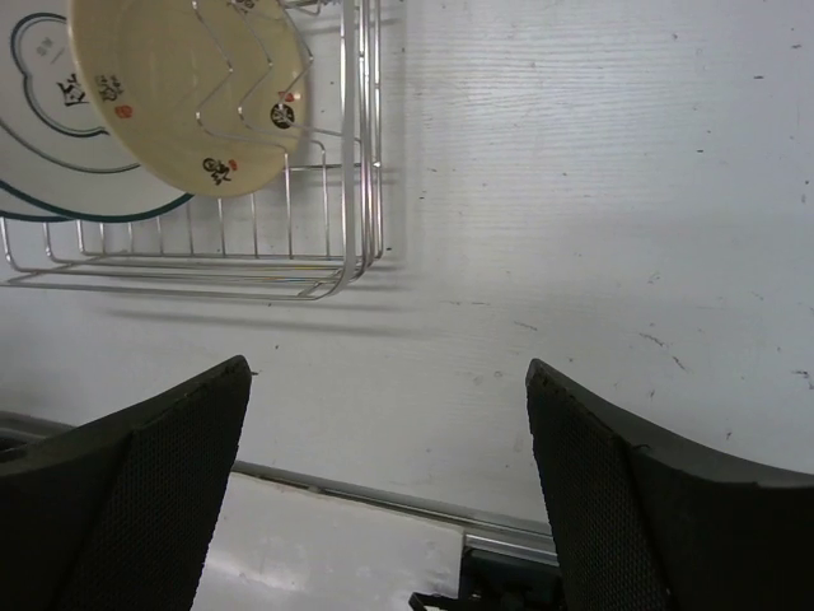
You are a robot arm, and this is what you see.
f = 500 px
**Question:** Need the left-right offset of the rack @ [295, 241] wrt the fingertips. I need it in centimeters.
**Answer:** For the rack @ [295, 241]: 8.2 cm to the left.

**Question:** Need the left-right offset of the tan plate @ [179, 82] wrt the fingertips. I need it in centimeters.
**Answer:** For the tan plate @ [179, 82]: 13.2 cm to the left.

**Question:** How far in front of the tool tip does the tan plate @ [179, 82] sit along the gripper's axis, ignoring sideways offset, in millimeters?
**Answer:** Around 213 mm to go.

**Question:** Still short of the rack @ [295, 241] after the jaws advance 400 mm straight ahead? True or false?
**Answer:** false

